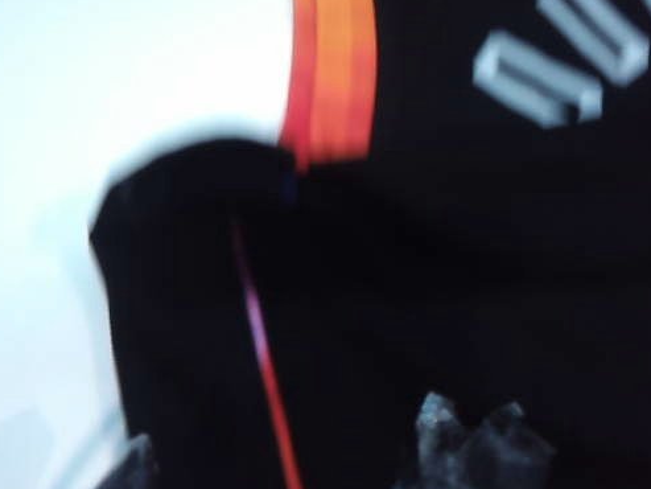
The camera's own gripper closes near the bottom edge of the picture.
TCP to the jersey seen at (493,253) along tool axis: 82 mm
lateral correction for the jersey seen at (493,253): right
